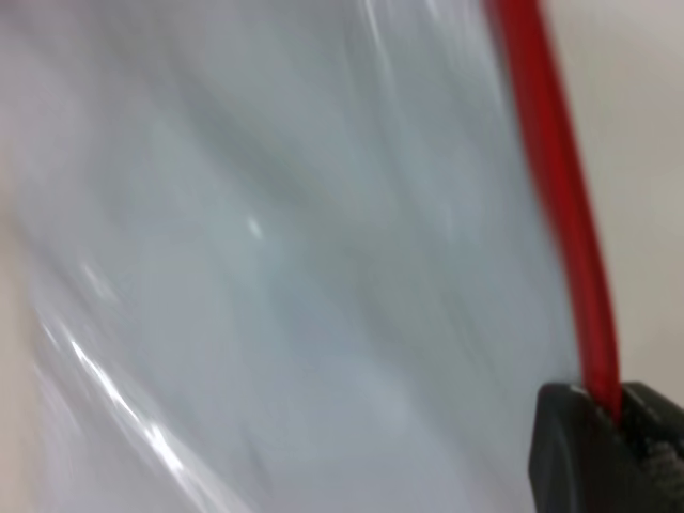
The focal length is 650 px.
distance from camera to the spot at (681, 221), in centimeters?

26.0

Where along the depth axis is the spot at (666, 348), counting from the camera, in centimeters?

23.4

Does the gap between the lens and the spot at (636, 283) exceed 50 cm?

no

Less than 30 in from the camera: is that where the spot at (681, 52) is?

yes

